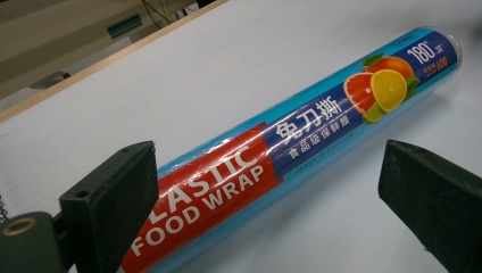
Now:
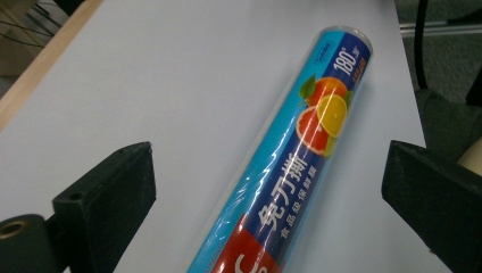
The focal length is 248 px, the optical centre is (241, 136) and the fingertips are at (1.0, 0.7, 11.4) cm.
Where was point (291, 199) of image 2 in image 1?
[312, 129]
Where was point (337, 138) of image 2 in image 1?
[385, 112]
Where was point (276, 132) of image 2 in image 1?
[325, 81]
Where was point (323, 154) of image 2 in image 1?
[363, 114]
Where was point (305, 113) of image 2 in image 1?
[359, 74]
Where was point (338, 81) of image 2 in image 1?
[406, 63]
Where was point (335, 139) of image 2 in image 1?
[383, 112]
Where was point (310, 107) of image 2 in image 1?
[367, 72]
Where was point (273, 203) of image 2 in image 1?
[294, 123]
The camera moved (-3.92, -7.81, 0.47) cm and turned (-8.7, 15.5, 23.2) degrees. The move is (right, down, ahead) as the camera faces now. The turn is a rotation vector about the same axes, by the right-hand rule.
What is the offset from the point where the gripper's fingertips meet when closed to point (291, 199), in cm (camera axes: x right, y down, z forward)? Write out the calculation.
In image 1: (312, 129)
Lens distortion: small
With the camera's turn undone = (312, 129) rotated by (8.7, -15.5, -23.2) degrees = (230, 79)
Parallax in y = 79 − 199 = -120 px
Pixels from centre = 79 − 136 = -57 px
Depth = (focal length × move down − pixels from centre × move ahead) ÷ parallax = (248 × (-7.81) − (-57) × 0.47) ÷ (-120) = (-1936.88 − (-26.79)) ÷ (-120) = -1910.09 ÷ (-120) = 15.9 cm
Right of the camera = (x − centre x) × depth ÷ focal length = (291 − 241) × 15.9 ÷ 248 = 3.2 cm
Down from the camera = (y − centre y) × depth ÷ focal length = (199 − 136) × 15.9 ÷ 248 = 4.0 cm
Offset = (right, down, depth) − fingertips = (3.2, 4.0, 15.9) − (1.0, 0.7, 11.4) = (2.2, 3.3, 4.5) cm
Between the fingers? no
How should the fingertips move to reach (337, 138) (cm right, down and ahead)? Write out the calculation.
In image 1: (385, 112)
Lens distortion: small
With the camera's turn undone = (385, 112) rotated by (8.7, -15.5, -23.2) degrees = (285, 39)
Parallax in y = 39 − 138 = -99 px
Pixels from centre = 39 − 136 = -97 px
Depth = (focal length × move down − pixels from centre × move ahead) ÷ parallax = (248 × (-7.81) − (-97) × 0.47) ÷ (-99) = (-1936.88 − (-45.59)) ÷ (-99) = -1891.29 ÷ (-99) = 19.1 cm
Right of the camera = (x − centre x) × depth ÷ focal length = (337 − 241) × 19.1 ÷ 248 = 7.4 cm
Down from the camera = (y − centre y) × depth ÷ focal length = (138 − 136) × 19.1 ÷ 248 = 0.2 cm
Offset = (right, down, depth) − fingertips = (7.4, 0.2, 19.1) − (1.0, 0.7, 11.4) = (6.4, -0.5, 7.7) cm
Between the fingers? no
